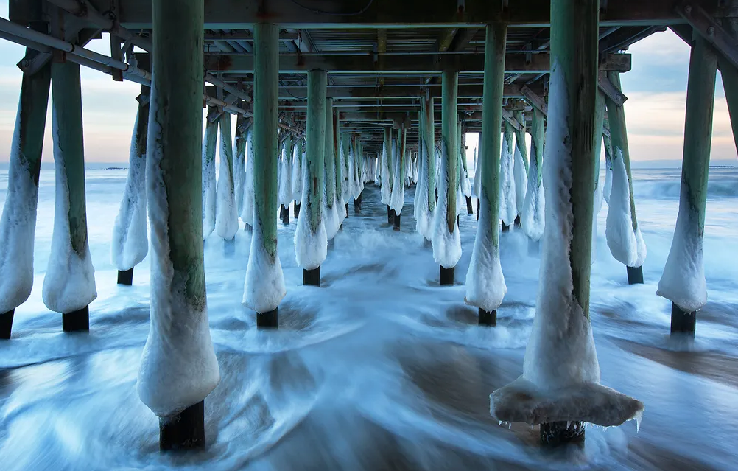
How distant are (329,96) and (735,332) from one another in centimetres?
727

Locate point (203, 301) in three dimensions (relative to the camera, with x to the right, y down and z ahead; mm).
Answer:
(-891, 354, 2554)

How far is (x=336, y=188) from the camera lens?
13255 mm

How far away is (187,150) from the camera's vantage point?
2414 mm

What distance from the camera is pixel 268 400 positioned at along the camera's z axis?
3654 mm

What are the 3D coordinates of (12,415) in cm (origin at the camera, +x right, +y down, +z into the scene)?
(-256, 129, 337)

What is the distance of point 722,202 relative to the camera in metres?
26.0

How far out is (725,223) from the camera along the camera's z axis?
1722 centimetres

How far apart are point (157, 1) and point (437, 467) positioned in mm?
2957

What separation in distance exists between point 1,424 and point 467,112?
11616mm

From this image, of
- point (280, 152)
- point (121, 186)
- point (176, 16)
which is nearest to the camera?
point (176, 16)

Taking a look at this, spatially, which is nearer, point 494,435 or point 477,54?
point 494,435

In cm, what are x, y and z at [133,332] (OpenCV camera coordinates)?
(-255, 105, 512)

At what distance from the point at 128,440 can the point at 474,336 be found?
3.37 meters

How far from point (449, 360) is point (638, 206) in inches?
1048

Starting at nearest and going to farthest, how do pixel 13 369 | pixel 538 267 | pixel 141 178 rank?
pixel 13 369, pixel 141 178, pixel 538 267

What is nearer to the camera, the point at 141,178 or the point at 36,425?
the point at 36,425

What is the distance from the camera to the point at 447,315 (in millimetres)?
5808

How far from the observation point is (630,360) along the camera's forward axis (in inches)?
181

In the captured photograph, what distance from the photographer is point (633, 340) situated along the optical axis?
5.12 meters

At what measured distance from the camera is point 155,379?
2398 mm

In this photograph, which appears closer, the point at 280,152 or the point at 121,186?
the point at 280,152

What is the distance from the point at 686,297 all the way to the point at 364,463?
3.44 m
